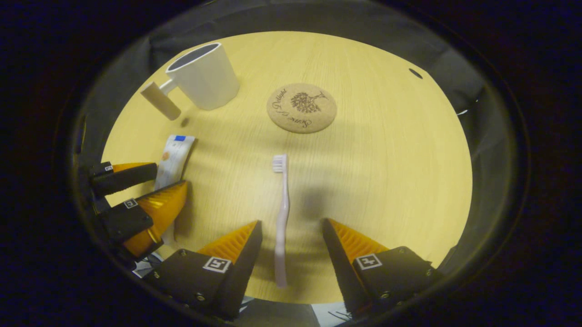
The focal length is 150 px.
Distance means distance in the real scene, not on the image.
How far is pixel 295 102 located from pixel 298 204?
0.135m

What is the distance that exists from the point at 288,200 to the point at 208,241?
0.107 m

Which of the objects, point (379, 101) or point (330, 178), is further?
point (379, 101)

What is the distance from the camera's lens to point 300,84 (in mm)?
175

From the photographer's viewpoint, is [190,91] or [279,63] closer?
[190,91]

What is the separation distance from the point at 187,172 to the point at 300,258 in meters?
0.170

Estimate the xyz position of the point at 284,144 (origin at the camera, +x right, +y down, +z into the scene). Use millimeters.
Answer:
(-2, -41, 157)

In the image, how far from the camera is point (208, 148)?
0.525 ft

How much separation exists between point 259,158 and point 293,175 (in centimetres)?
4.1

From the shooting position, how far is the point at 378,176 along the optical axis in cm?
14.6

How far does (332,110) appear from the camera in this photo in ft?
0.534

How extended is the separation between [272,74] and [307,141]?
0.152 metres

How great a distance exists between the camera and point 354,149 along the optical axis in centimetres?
15.3

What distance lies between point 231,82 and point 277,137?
0.372 feet

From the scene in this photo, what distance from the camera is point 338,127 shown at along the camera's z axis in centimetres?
16.0

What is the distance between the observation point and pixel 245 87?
0.180 meters

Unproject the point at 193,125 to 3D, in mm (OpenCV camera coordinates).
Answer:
(-130, -83, 169)

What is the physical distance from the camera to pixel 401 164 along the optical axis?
0.148 metres

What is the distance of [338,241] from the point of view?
102 mm

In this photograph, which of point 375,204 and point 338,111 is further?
point 338,111

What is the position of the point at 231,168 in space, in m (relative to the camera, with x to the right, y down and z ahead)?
(-0.059, -0.012, 0.154)
